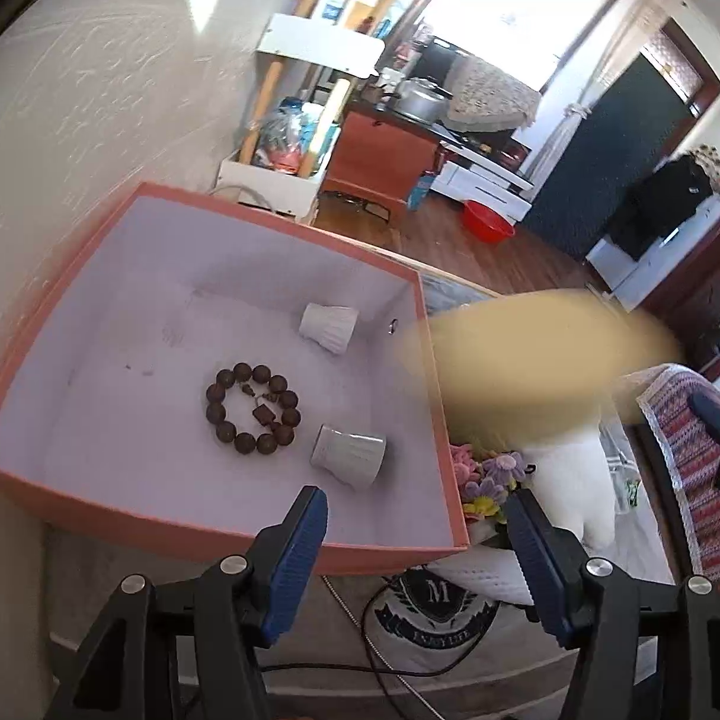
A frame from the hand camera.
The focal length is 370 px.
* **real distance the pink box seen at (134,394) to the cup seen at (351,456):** 22 centimeters.
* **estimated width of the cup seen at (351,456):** 6 centimeters.
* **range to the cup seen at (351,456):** 32 centimeters.
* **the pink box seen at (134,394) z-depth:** 27 centimeters.
